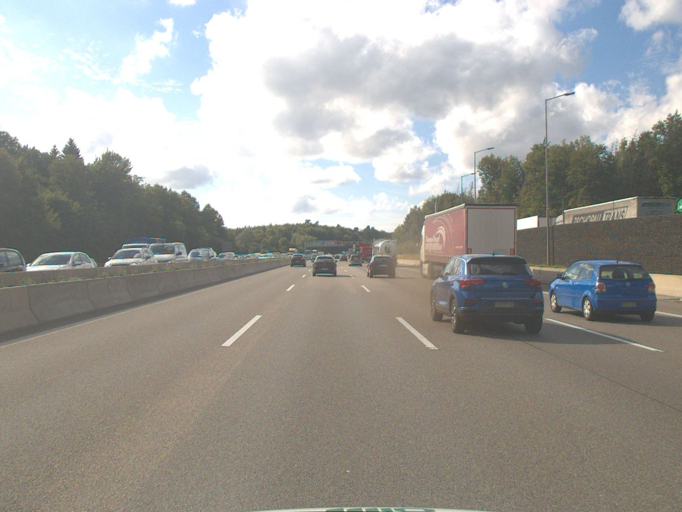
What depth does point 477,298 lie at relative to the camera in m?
12.2

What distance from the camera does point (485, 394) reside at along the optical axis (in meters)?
7.67

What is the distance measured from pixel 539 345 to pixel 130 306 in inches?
482

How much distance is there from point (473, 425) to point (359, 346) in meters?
5.48

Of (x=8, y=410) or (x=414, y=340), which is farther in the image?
(x=414, y=340)

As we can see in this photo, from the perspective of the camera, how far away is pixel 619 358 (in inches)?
406

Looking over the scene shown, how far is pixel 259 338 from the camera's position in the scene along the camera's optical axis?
12.6 metres

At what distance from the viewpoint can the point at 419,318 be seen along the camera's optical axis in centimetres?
1671

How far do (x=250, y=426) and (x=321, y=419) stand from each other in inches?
25.9

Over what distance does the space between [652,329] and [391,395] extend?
9298 millimetres

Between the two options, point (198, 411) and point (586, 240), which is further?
point (586, 240)

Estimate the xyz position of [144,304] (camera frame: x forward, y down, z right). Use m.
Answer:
(20.50, 1.38, -5.84)

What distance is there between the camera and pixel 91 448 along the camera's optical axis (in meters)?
5.42

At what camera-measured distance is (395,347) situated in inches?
460

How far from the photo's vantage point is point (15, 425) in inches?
241

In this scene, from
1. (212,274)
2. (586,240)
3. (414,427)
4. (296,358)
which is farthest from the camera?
(586,240)

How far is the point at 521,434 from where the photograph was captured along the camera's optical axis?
235 inches

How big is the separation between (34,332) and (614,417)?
1076 cm

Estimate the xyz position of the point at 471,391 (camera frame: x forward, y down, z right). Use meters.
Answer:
(7.91, 1.48, 1.50)

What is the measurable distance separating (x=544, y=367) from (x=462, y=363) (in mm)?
1127

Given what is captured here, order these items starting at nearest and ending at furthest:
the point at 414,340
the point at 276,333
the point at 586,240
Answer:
the point at 414,340 → the point at 276,333 → the point at 586,240

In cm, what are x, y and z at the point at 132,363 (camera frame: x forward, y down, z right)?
(959, 142, -289)
